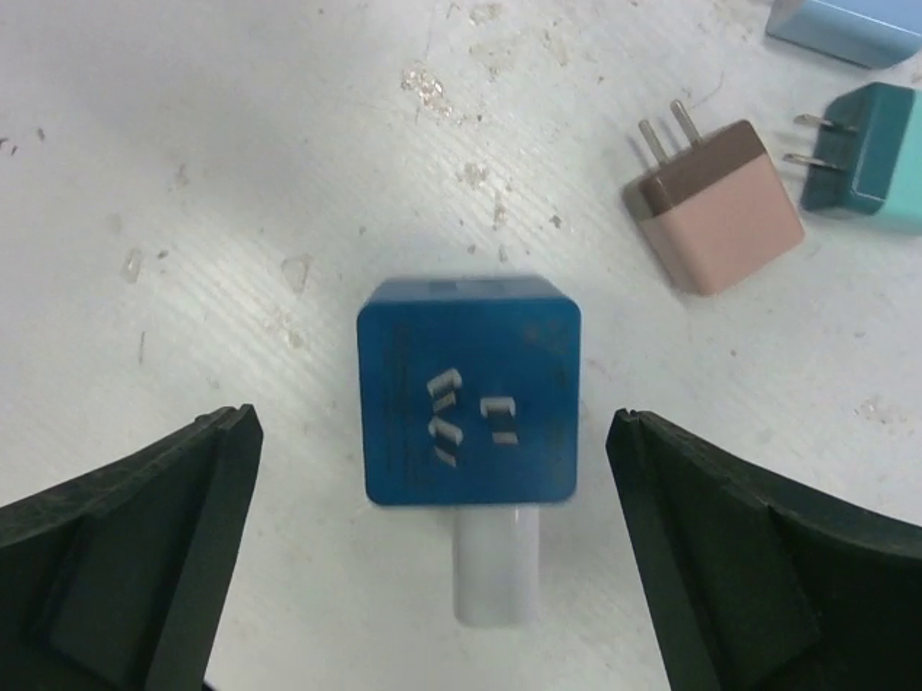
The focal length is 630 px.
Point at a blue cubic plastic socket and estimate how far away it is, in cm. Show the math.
Location: (465, 341)
Edges: (360, 391), (578, 391)
Apparent size = 578 − 360 = 218 px
True size ≈ 5.9 cm
Depth = focal length × true size ÷ apparent size = 630 × 5.9 ÷ 218 = 17.1 cm
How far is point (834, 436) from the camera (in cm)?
23.6
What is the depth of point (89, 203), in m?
0.226
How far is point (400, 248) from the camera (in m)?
0.228
